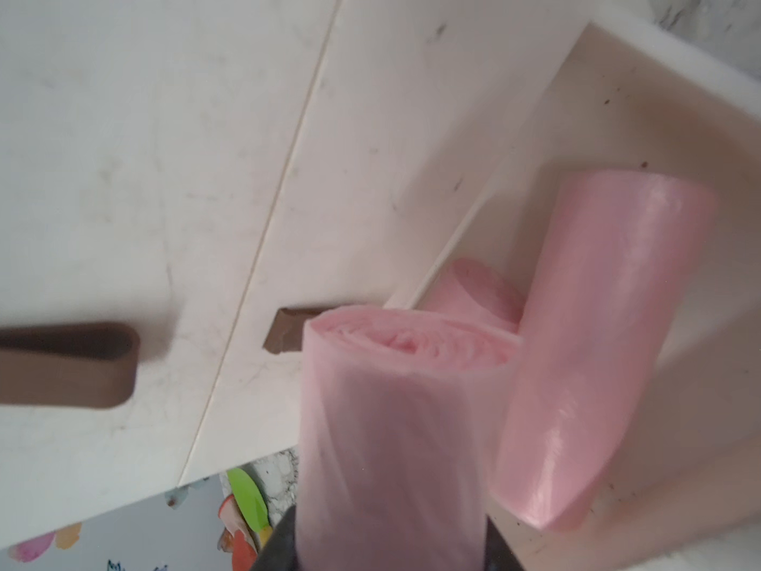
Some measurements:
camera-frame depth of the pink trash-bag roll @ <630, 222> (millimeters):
121
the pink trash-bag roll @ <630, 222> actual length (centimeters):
13.0
